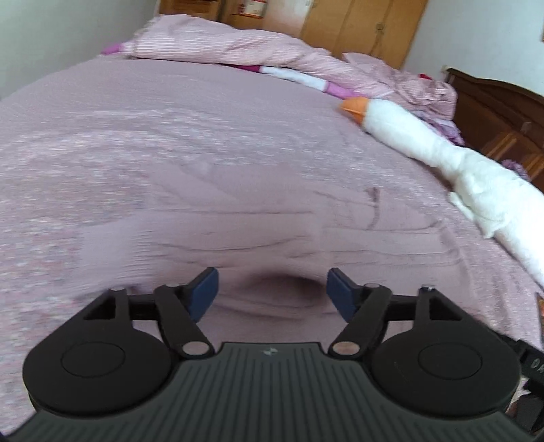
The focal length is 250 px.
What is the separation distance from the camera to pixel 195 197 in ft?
0.87

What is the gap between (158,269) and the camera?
0.618ft

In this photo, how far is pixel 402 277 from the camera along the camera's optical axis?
0.27 m

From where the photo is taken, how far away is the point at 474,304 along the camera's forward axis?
0.796 ft

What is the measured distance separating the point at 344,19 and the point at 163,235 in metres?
2.84

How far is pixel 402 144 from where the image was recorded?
592mm

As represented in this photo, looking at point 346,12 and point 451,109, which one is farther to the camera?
point 346,12

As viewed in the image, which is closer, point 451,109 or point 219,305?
point 219,305

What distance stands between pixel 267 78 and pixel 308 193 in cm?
70.5

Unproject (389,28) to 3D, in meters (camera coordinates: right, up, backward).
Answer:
(1.265, 2.015, -2.003)

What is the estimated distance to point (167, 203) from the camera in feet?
0.79

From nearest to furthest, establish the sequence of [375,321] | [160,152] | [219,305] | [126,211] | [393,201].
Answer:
[375,321] < [219,305] < [126,211] < [160,152] < [393,201]

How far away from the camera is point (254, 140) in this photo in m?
0.41

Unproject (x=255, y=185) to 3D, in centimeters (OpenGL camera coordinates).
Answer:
(-2.1, 3.4, -31.0)

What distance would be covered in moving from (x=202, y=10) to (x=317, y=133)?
2.99 m

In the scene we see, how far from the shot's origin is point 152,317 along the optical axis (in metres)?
0.08

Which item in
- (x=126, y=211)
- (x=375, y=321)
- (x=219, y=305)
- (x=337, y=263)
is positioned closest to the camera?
(x=375, y=321)

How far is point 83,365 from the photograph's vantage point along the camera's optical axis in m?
0.04

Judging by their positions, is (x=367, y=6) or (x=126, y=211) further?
(x=367, y=6)

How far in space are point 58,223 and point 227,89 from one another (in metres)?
0.55

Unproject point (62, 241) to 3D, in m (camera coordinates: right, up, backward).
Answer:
(-0.193, -0.025, -0.172)

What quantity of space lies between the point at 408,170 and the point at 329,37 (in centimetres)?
238.9

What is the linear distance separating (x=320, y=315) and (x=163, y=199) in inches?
7.37
